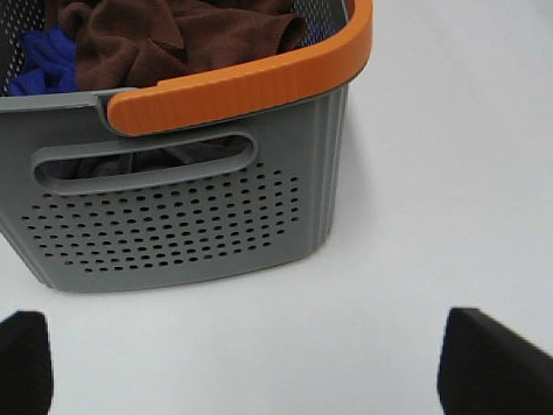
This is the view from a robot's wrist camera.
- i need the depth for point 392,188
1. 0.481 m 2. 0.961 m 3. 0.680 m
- 1. 0.481 m
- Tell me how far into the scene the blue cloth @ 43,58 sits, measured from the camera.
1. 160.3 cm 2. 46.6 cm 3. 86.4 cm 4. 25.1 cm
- 2. 46.6 cm
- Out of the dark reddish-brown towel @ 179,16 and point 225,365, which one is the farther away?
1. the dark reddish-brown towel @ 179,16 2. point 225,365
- 1. the dark reddish-brown towel @ 179,16
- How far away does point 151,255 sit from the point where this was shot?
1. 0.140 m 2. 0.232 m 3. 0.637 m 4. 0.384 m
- 4. 0.384 m
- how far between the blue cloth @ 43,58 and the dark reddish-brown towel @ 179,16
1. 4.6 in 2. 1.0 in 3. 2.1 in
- 1. 4.6 in
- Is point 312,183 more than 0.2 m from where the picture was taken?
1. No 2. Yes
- 2. Yes
